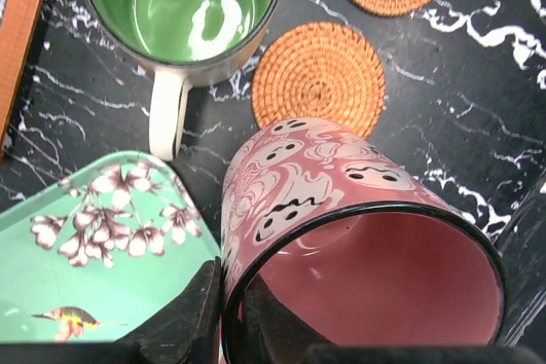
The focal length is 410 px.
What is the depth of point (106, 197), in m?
0.334
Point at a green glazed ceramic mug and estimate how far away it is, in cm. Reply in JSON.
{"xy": [189, 26], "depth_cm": 29.6}
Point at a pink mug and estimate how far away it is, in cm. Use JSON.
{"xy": [359, 250], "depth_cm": 18.8}
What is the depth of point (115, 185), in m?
0.331
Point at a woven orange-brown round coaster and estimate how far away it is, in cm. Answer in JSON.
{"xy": [320, 72], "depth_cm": 31.7}
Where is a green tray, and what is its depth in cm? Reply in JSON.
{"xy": [75, 265], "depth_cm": 34.5}
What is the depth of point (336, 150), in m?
0.152
